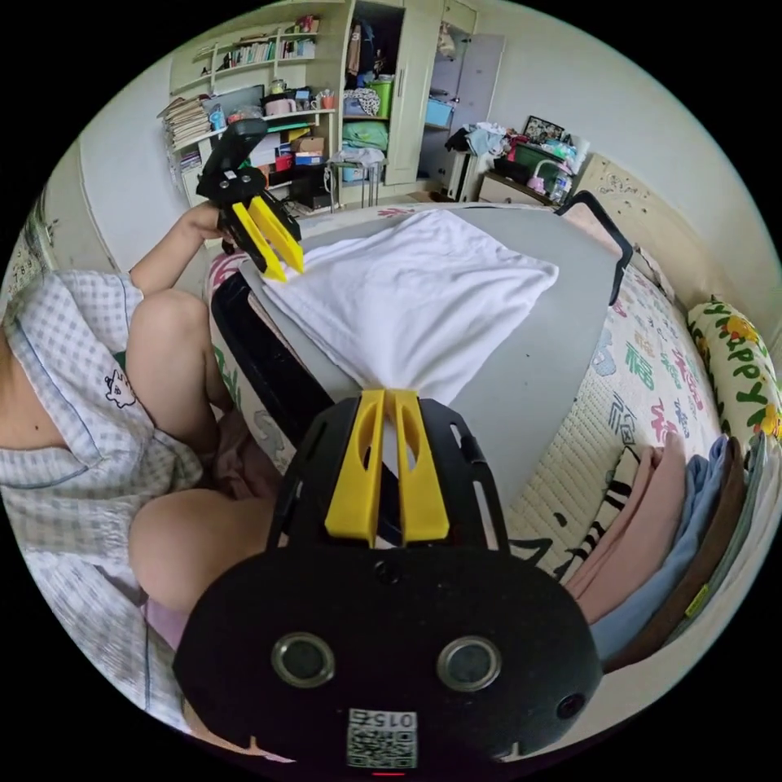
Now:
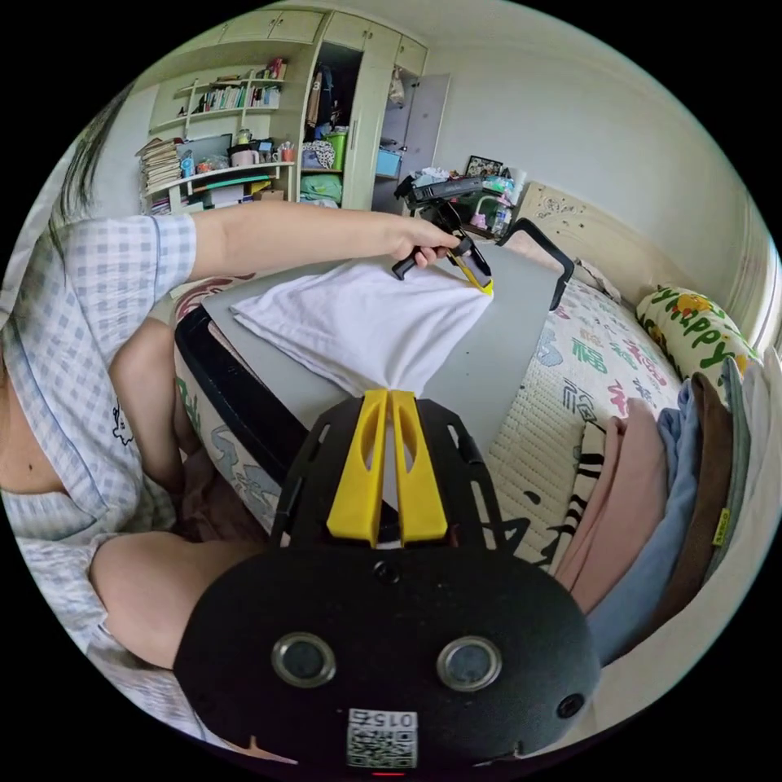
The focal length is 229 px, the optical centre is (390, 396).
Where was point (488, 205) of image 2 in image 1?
[547, 170]
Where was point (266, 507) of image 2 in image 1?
hidden
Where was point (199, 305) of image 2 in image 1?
[237, 271]
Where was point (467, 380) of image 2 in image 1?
[524, 389]
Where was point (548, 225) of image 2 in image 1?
[610, 202]
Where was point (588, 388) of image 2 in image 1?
[634, 407]
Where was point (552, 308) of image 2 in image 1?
[611, 302]
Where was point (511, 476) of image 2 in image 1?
[547, 497]
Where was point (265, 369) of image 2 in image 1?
[315, 358]
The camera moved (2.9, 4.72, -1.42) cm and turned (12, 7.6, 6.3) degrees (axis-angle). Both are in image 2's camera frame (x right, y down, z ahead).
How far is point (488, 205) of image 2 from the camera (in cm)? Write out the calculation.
Same point in image 1: (547, 170)
Lens distortion: too large to triangulate
Depth by eye: about 150.5 cm
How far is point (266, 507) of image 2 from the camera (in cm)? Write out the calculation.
Same point in image 1: hidden, so can't triangulate
Depth by eye: about 19.7 cm
